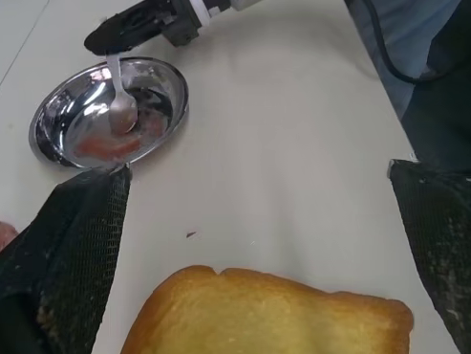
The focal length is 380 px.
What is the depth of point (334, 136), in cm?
29.2
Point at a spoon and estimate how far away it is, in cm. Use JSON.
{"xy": [124, 108], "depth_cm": 34.9}
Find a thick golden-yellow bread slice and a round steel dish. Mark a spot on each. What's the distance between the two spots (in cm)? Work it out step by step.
Thick golden-yellow bread slice: pixel (239, 317), depth ~ 19.9 cm
Round steel dish: pixel (71, 135), depth ~ 33.4 cm
Gap across the image ~ 17.6 cm
Depth gap = 33.4 - 19.9 = 13.5 cm
Straight-line distance = sqrt(gap across the image**2 + depth gap**2) = sqrt(17.6**2 + 13.5**2) = 22.2 cm
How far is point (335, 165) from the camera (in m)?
0.274
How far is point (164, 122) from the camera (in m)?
0.324
